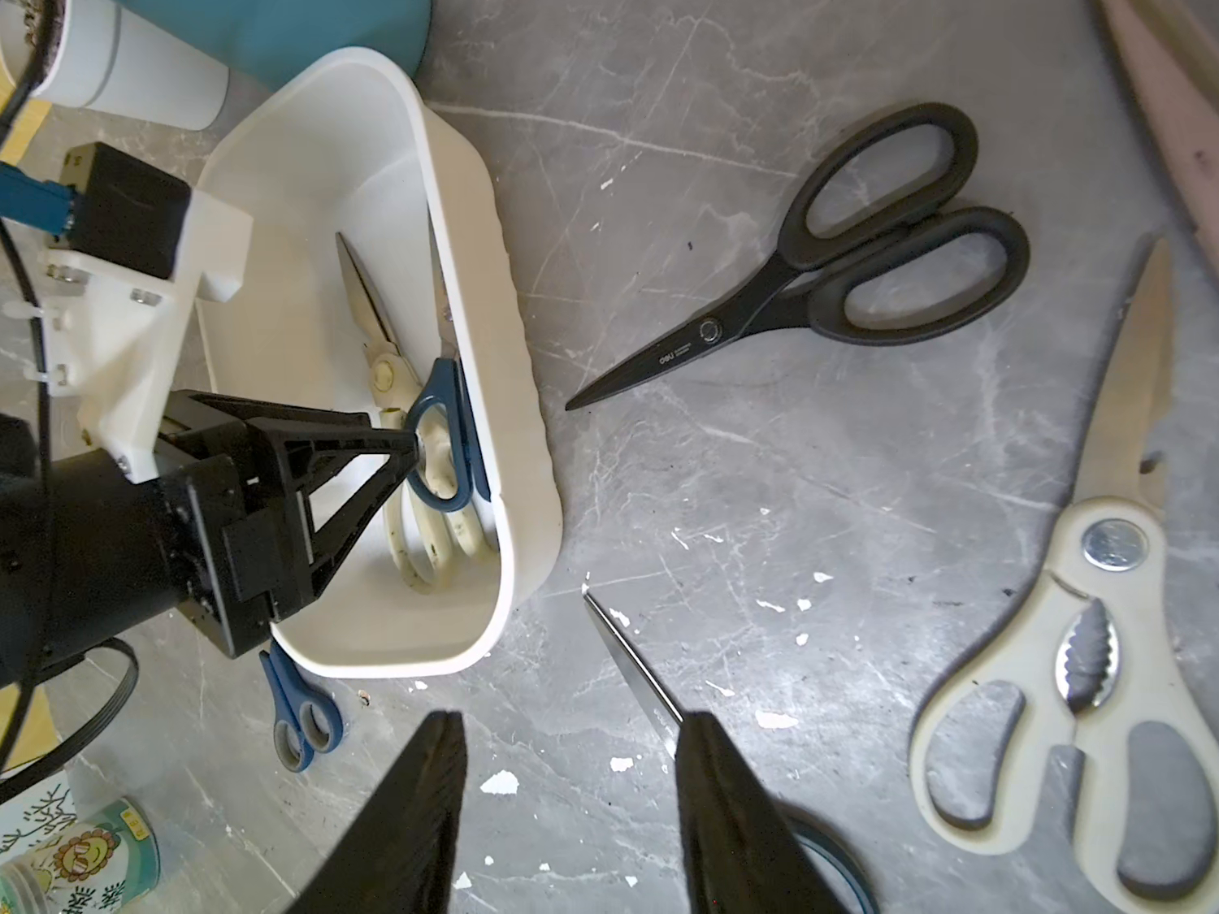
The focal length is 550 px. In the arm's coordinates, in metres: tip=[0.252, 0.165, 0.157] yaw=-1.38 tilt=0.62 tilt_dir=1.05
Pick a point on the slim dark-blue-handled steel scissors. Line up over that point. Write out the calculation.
Slim dark-blue-handled steel scissors: pixel (307, 729)
Going straight down, the gripper lands at: (732, 532)
Error right in the image: about -0.265 m
Error up in the image: about -0.156 m
Image right, in the arm's axes = (cos(yaw), sin(yaw)) = (cos(-1.38), sin(-1.38)) = (0.190, -0.982)
Image up, in the arm's axes = (-sin(yaw), cos(yaw)) = (0.982, 0.190)
Move = error right * image right + error up * image up = -0.265 * (0.190, -0.982) + (-0.156) * (0.982, 0.190) = (-0.204, 0.231) m
Goal = tip + move = (0.252, 0.165) + (-0.204, 0.231) = (0.048, 0.396) m
Distance to move = sqrt((-0.204)^2 + 0.231^2) = 0.308 m
Already lined up (within 0.02 m)? 0.308 >= 0.02, so no
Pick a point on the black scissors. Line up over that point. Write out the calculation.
Black scissors: pixel (903, 228)
Going straight down, the gripper lands at: (732, 532)
Error right in the image: about 0.056 m
Error up in the image: about 0.109 m
Image right, in the arm's axes = (cos(yaw), sin(yaw)) = (cos(-1.38), sin(-1.38)) = (0.190, -0.982)
Image up, in the arm's axes = (-sin(yaw), cos(yaw)) = (0.982, 0.190)
Move = error right * image right + error up * image up = 0.056 * (0.190, -0.982) + 0.109 * (0.982, 0.190) = (0.118, -0.034) m
Goal = tip + move = (0.252, 0.165) + (0.118, -0.034) = (0.370, 0.131) m
Distance to move = sqrt(0.118^2 + (-0.034)^2) = 0.123 m
Already lined up (within 0.02 m)? 0.123 >= 0.02, so no
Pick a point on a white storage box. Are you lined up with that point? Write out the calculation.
White storage box: pixel (340, 157)
Going straight down, the gripper lands at: (732, 532)
Error right in the image: about -0.193 m
Error up in the image: about 0.166 m
Image right, in the arm's axes = (cos(yaw), sin(yaw)) = (cos(-1.38), sin(-1.38)) = (0.190, -0.982)
Image up, in the arm's axes = (-sin(yaw), cos(yaw)) = (0.982, 0.190)
Move = error right * image right + error up * image up = -0.193 * (0.190, -0.982) + 0.166 * (0.982, 0.190) = (0.126, 0.221) m
Goal = tip + move = (0.252, 0.165) + (0.126, 0.221) = (0.378, 0.386) m
Distance to move = sqrt(0.126^2 + 0.221^2) = 0.254 m
Lined up (within 0.02 m)? 0.254 >= 0.02, so no
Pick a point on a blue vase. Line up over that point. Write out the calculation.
Blue vase: pixel (263, 2)
Going straight down, the gripper lands at: (732, 532)
Error right in the image: about -0.168 m
Error up in the image: about 0.199 m
Image right, in the arm's axes = (cos(yaw), sin(yaw)) = (cos(-1.38), sin(-1.38)) = (0.190, -0.982)
Image up, in the arm's axes = (-sin(yaw), cos(yaw)) = (0.982, 0.190)
Move = error right * image right + error up * image up = -0.168 * (0.190, -0.982) + 0.199 * (0.982, 0.190) = (0.163, 0.203) m
Goal = tip + move = (0.252, 0.165) + (0.163, 0.203) = (0.415, 0.368) m
Distance to move = sqrt(0.163^2 + 0.203^2) = 0.260 m
Already lined up (within 0.02 m)? 0.260 >= 0.02, so no
